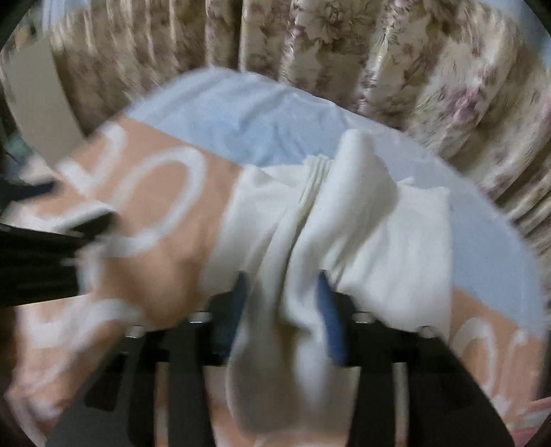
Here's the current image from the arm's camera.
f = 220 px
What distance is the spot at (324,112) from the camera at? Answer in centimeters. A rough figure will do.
Looks like 32 centimetres.
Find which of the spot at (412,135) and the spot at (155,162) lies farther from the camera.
Farther: the spot at (412,135)
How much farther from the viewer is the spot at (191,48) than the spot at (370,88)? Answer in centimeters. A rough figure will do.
Just about 10 centimetres.
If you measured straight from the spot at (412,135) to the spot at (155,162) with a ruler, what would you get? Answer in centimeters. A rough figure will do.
The distance is about 63 centimetres.
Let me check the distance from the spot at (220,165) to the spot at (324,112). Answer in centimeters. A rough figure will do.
My estimate is 20 centimetres.
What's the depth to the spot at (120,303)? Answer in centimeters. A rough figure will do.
Close to 15 centimetres.
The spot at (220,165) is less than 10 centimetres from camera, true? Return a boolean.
false
